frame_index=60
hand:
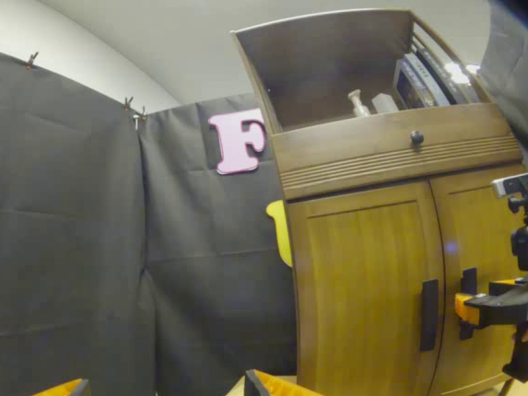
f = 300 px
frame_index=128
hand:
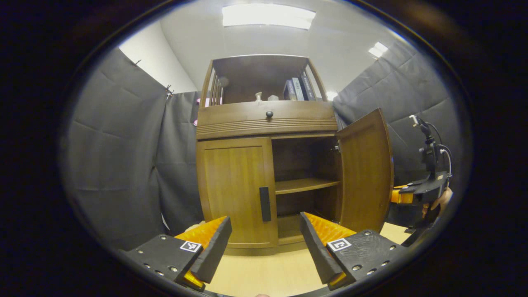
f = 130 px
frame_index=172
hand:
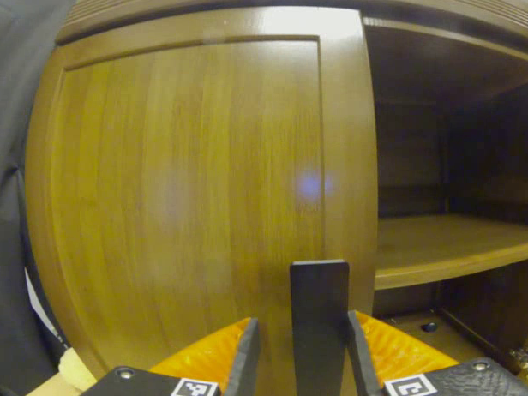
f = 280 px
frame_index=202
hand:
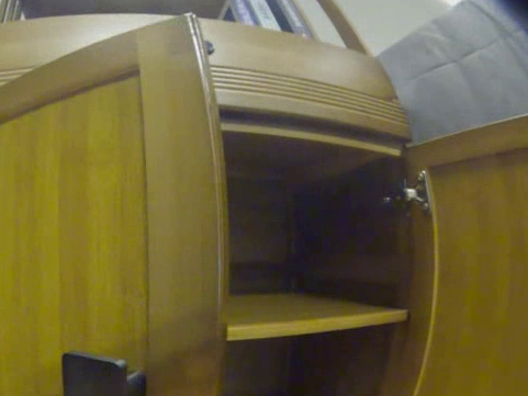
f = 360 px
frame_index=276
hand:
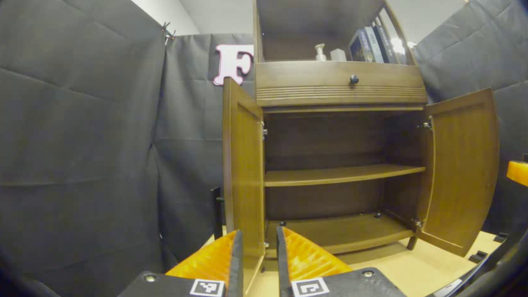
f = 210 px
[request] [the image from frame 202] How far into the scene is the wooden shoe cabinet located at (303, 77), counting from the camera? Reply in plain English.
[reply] That's 41.3 cm.
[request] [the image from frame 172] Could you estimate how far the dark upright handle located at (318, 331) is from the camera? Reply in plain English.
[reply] Roughly 8.9 cm from the viewpoint.
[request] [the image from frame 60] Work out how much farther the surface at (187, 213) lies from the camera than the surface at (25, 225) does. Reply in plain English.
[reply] About 28.1 cm further away.
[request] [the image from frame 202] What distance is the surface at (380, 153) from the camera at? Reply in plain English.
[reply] Estimated at 46.1 cm.
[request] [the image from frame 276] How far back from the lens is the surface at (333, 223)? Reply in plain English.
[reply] It's 82.3 cm away.
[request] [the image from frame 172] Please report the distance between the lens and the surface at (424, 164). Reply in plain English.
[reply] About 27.7 cm from the camera.
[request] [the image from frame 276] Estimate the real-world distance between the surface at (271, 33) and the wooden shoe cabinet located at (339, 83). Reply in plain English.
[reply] I get 61.1 cm.
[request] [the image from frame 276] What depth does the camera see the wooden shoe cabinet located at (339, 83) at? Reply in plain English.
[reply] Close to 55.4 cm.
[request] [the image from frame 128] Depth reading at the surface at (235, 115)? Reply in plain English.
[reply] Around 26.3 cm.
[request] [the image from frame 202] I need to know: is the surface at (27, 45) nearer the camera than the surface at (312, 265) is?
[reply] yes
